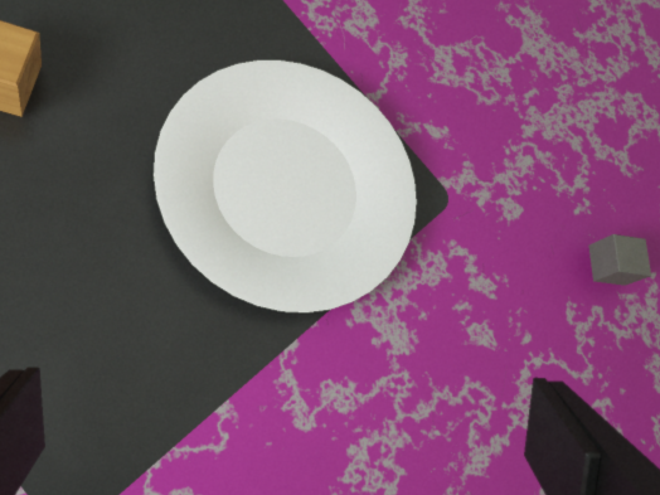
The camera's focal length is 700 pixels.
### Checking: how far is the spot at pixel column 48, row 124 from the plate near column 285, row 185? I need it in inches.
5

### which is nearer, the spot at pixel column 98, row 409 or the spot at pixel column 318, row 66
spot at pixel column 98, row 409

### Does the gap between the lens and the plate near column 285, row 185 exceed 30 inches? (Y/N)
N

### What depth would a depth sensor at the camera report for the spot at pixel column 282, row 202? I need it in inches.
16

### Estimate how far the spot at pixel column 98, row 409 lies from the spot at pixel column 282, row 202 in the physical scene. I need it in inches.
6

